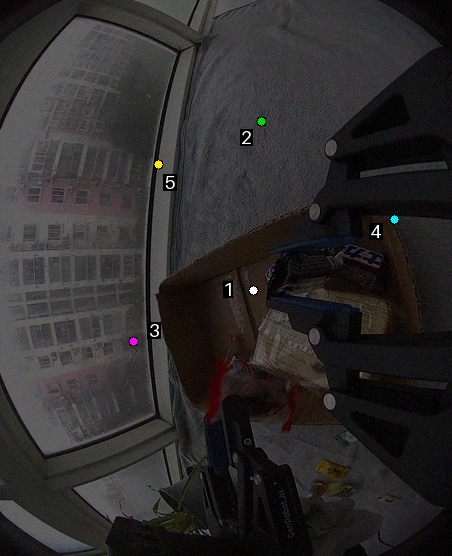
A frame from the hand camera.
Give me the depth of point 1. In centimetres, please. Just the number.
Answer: 24.1
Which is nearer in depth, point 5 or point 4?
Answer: point 4
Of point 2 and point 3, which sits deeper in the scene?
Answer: point 3
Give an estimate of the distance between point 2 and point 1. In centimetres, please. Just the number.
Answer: 21.2
